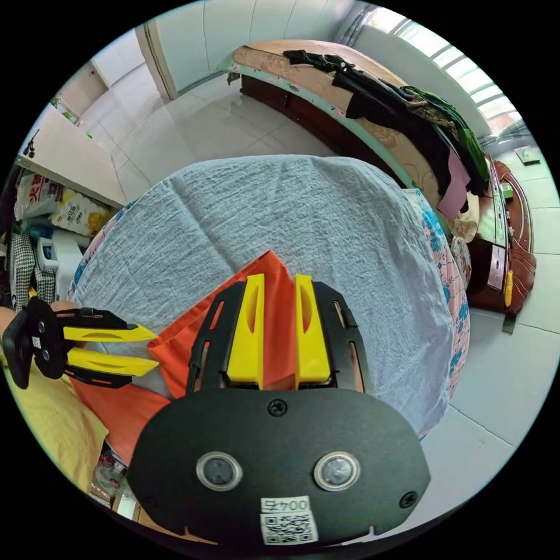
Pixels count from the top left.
<question>the depth at pixel x=315, y=229 (centimeters)? Roughly is fine. Answer in JSON.</question>
<answer>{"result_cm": 17}</answer>
<question>Checking: how far is pixel x=291, y=195 from my camera right now (centimeters)? Roughly is fine. Answer in JSON.</question>
<answer>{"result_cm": 16}</answer>
<question>Along the viewing direction, how far away is pixel x=246, y=149 (centimeters)? Roughly is fine. Answer in JSON.</question>
<answer>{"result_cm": 78}</answer>
<question>what's the real distance pixel x=326, y=212 to pixel x=310, y=203
[centimeters] Roughly is fine. Answer in JSON.</question>
<answer>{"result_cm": 2}</answer>
<question>please estimate depth for pixel x=310, y=203
[centimeters] Roughly is fine. Answer in JSON.</question>
<answer>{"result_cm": 16}</answer>
<question>Estimate the camera's range to pixel x=199, y=261. [centimeters] Roughly is fine. Answer in JSON.</question>
<answer>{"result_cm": 15}</answer>
<question>Estimate how far from the lens pixel x=283, y=404 is. [centimeters] Roughly is fine. Answer in JSON.</question>
<answer>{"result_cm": 5}</answer>
<question>how far away is pixel x=291, y=195 from pixel x=199, y=261
[centimeters] Roughly is fine. Answer in JSON.</question>
<answer>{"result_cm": 12}</answer>
